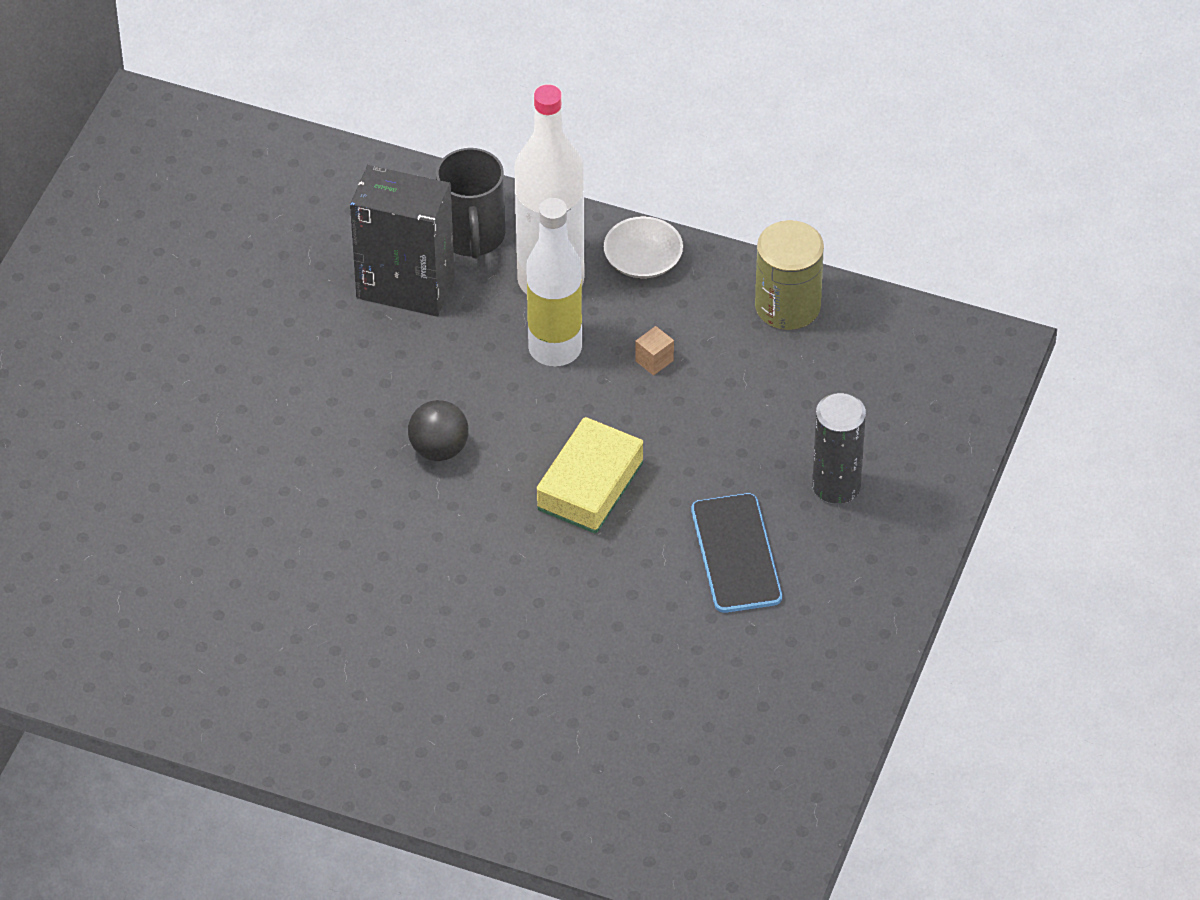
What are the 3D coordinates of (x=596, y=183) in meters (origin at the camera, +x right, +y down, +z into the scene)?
(-0.005, -0.368, 6.289)

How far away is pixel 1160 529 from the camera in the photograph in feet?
19.383

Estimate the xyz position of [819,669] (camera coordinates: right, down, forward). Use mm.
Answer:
(232, 232, 4825)

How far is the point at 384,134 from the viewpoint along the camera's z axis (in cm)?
634.8

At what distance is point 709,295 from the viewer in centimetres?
515.3

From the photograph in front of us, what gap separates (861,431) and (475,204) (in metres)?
0.549

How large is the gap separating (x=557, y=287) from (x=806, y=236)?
0.293 m

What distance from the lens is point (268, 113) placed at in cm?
533.0

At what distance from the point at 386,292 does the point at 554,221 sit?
289mm

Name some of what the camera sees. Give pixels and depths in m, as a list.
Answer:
- ball (438, 430): 4.954 m
- phone (736, 553): 4.912 m

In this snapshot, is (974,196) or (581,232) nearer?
(581,232)

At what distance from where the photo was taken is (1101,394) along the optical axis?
605.0 centimetres

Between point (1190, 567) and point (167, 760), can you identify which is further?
point (1190, 567)

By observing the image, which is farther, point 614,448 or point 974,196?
point 974,196

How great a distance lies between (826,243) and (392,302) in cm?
121.6

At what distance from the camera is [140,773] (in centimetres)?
567.2

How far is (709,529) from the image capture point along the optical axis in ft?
16.182

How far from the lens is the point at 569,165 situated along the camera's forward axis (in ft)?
16.399
